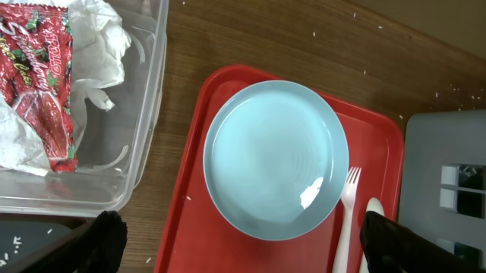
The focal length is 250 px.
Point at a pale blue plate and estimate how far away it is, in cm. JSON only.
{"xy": [277, 155], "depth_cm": 30.4}
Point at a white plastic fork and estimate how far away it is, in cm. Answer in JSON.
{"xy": [348, 196], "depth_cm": 32.7}
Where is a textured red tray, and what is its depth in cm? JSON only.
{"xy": [205, 246], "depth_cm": 27.6}
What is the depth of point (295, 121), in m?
0.311
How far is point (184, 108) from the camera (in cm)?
28.0
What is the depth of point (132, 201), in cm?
25.9
